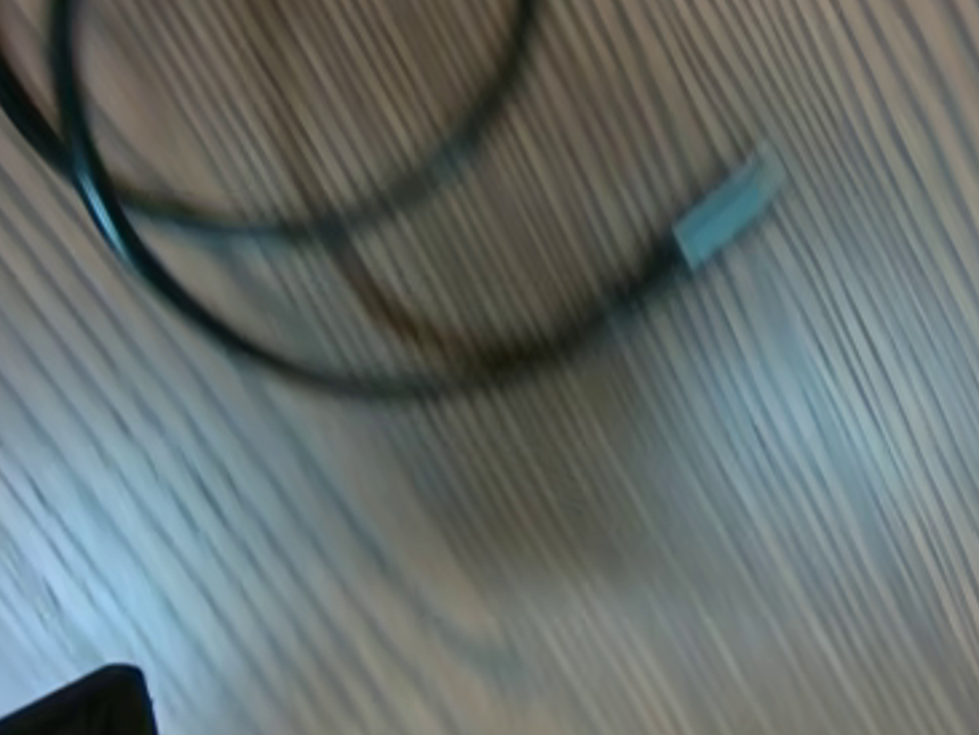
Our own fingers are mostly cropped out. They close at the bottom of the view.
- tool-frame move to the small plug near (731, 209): 0.031 m right, 0.030 m up and 0.114 m forward
